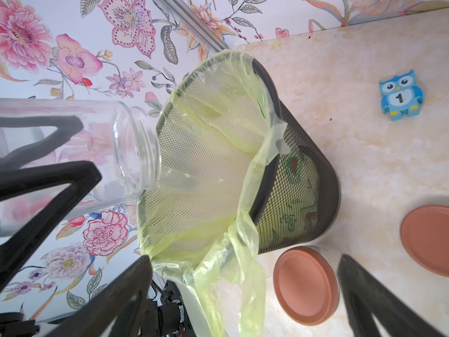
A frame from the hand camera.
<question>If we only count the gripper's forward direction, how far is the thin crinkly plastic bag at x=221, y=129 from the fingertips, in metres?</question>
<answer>Roughly 0.240 m ahead of the tips.</answer>
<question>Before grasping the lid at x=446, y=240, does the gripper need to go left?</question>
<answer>No.</answer>
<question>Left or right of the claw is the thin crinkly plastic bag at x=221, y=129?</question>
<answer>Left, no doubt.</answer>
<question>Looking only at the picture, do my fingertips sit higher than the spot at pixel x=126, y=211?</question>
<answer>No.</answer>
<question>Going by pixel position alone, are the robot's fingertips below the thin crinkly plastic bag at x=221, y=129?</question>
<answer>Yes.</answer>
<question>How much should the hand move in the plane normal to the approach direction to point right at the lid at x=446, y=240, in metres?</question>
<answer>To line the gripper up with the lid at x=446, y=240 in its own frame, it should move 0.253 m to the right and 0.101 m down.</answer>
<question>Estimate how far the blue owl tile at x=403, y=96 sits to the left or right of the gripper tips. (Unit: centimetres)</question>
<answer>For the blue owl tile at x=403, y=96: 25.5 cm to the right.</answer>
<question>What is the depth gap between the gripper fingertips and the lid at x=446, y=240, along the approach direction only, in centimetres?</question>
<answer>Approx. 11.0 cm.</answer>
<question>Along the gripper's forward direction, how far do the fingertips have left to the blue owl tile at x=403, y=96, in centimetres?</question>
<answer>Roughly 25.7 cm.</answer>
